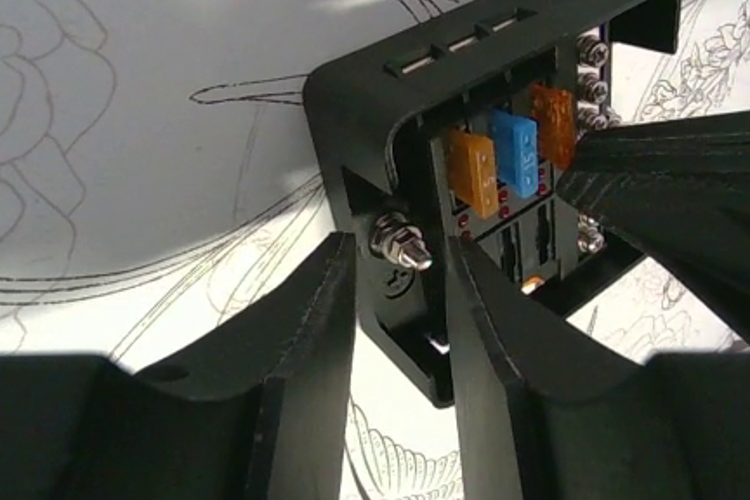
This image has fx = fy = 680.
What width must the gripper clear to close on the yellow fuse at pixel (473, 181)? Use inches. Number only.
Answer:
0.4
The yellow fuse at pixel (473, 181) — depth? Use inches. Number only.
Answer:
5.7
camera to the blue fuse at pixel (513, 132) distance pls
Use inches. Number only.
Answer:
5.8
